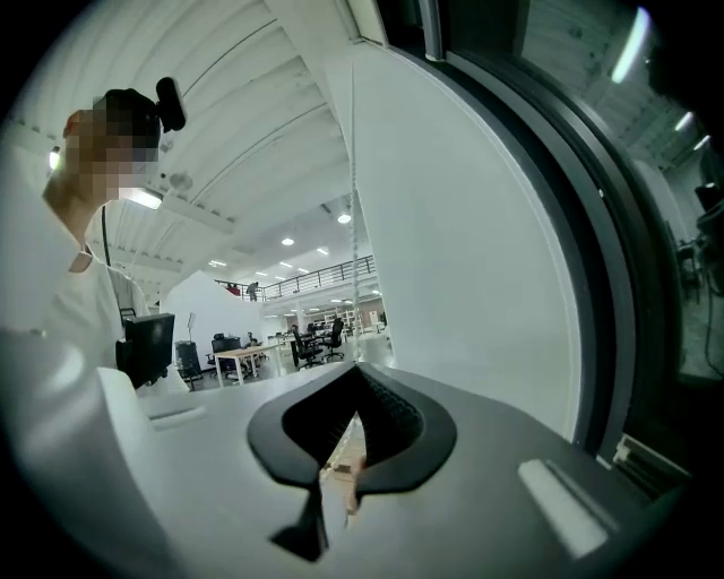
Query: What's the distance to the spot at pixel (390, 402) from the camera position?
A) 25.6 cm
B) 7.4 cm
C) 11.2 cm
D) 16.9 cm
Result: B
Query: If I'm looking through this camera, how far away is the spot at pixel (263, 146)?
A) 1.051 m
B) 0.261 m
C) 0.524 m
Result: A
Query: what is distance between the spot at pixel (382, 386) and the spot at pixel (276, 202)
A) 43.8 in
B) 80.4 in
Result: B
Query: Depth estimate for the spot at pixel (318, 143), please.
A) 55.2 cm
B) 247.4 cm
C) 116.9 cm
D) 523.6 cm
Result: C
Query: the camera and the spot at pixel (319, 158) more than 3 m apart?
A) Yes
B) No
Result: B
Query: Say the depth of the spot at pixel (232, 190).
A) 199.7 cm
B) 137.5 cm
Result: B
